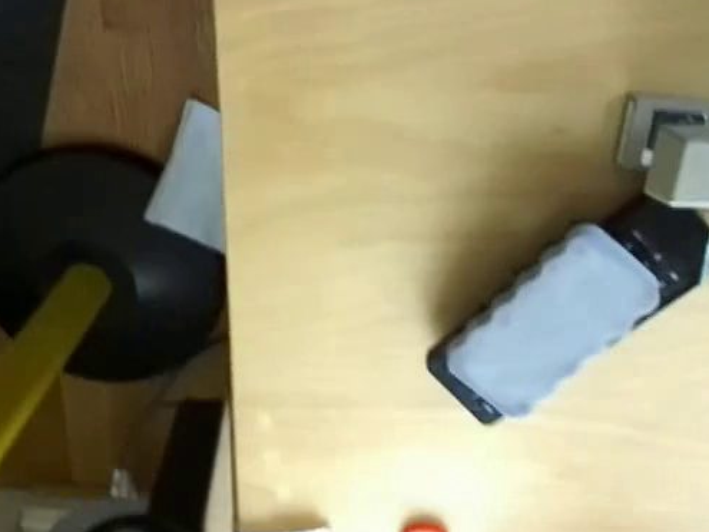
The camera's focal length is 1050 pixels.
How far is the spot at [364, 379] from where the picture was taken?
[A] 24.3 inches [B] 39.2 inches
Answer: A
Distance from camera to the spot at [66, 429] minus distance to the spot at [500, 521]: what is it?
[A] 53.6 inches [B] 37.7 inches
Answer: B
Depth reading at the spot at [577, 372]?
[A] 14.1 inches [B] 39.8 inches [C] 8.4 inches [D] 23.7 inches
Answer: D
Hey, which is nearer the camera, the spot at [404, 310] or the spot at [656, 175]?
[A] the spot at [656, 175] [B] the spot at [404, 310]
Answer: A
Tell me the distance between the camera and the spot at [705, 412].
[A] 7.1 inches [B] 23.9 inches [C] 13.0 inches
Answer: B
How far do you reckon the spot at [577, 372] is from the spot at [364, 379]?
[A] 2.9 inches [B] 1.8 inches [C] 4.8 inches
Answer: C
Quick check: how far is the spot at [705, 412] from the spot at [500, 521]?
[A] 10.4 inches [B] 5.6 inches [C] 19.2 inches [D] 3.0 inches
Answer: B
